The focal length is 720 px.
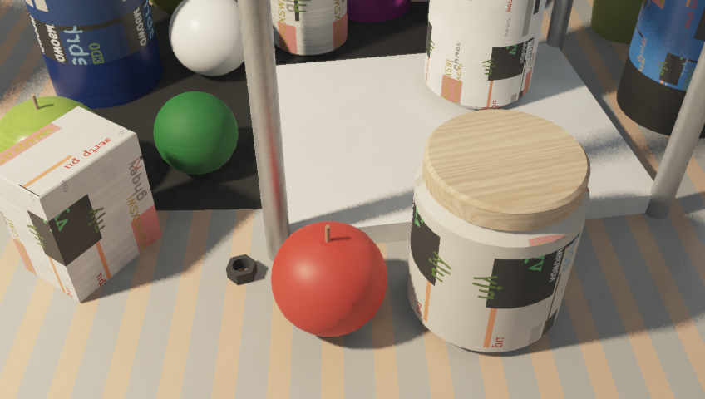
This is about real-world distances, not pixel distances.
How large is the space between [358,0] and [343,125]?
0.603 feet

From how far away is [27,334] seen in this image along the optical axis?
0.41m

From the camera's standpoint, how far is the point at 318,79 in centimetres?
57.0

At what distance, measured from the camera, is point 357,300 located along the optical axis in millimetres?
371

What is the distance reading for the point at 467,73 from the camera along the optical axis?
20.24 inches

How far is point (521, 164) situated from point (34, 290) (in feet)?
0.95

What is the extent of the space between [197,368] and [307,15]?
320 mm

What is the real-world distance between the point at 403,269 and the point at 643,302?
0.461 ft

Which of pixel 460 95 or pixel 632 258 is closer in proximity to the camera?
pixel 632 258

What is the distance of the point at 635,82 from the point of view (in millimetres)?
541

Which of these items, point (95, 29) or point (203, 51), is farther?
point (203, 51)

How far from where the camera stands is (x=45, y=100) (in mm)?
458

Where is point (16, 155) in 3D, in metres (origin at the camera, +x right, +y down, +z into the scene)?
(-0.182, -0.024, 0.391)

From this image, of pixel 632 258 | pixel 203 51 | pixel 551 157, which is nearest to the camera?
pixel 551 157

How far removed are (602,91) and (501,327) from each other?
11.40 inches

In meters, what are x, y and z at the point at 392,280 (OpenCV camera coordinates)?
(0.024, 0.049, 0.435)

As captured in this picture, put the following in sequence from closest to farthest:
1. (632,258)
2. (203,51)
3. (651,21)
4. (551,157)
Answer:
1. (551,157)
2. (632,258)
3. (651,21)
4. (203,51)

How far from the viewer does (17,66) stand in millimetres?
615

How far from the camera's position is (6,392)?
378 millimetres

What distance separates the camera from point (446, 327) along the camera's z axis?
387 mm

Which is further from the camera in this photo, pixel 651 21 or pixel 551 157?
pixel 651 21

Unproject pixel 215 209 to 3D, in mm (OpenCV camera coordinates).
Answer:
(-91, 7, 481)

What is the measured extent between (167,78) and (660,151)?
39.0 cm
